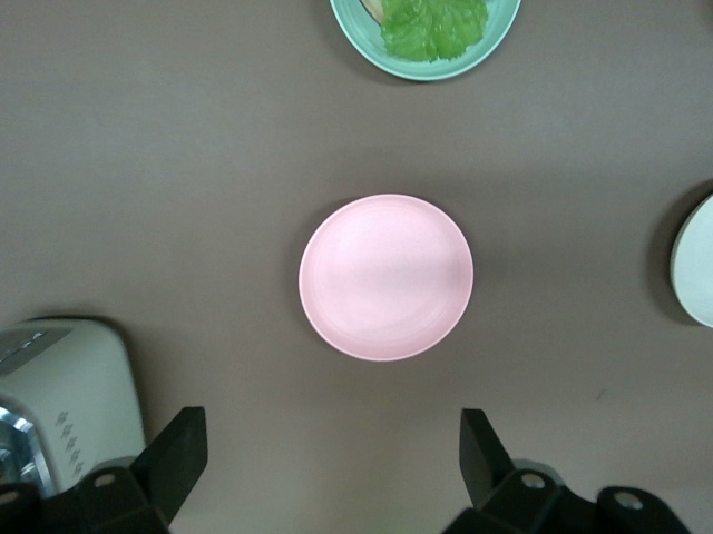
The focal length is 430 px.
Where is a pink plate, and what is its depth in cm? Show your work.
Position in the image: (387, 266)
Edge pixels: (300, 278), (472, 278)
Size in pixels = 472 - 300 = 172 px
True size ~ 19.8 cm
Distance from the camera = focal length * true size / size in pixels = 430 * 19.8 / 172 = 49.5 cm
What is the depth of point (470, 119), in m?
0.475
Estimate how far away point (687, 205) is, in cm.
52.4
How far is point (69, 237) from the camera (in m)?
0.465
